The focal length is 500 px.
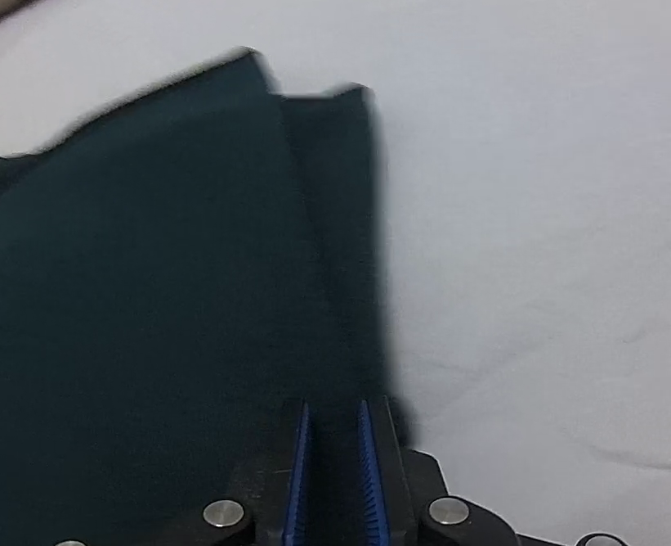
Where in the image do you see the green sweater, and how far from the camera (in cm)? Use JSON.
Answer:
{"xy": [37, 335], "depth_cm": 17.3}

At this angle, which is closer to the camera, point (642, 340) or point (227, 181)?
point (642, 340)

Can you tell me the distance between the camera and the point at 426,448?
135 millimetres

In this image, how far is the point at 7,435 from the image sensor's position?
15.3 cm

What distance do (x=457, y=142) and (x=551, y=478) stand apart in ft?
0.459

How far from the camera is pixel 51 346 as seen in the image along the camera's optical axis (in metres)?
0.169

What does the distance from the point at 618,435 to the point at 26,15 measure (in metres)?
0.747

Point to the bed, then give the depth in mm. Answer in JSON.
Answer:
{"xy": [633, 171], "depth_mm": 177}

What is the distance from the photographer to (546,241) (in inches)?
6.61

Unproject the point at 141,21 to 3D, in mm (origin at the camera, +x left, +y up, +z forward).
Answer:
(165, 216, 367)

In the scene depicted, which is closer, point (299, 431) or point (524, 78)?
point (299, 431)

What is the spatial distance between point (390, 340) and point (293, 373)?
0.108 ft

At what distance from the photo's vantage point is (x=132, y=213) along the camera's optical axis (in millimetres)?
190

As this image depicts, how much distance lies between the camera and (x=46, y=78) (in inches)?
13.86

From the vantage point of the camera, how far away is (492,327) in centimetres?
15.3

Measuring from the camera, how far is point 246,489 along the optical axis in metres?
0.086

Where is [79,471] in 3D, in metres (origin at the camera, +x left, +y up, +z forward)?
(0.085, -0.065, 0.141)

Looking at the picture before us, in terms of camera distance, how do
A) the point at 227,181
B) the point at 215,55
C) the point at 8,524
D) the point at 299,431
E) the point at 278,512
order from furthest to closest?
the point at 215,55
the point at 227,181
the point at 8,524
the point at 299,431
the point at 278,512

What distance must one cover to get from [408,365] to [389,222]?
0.058 metres
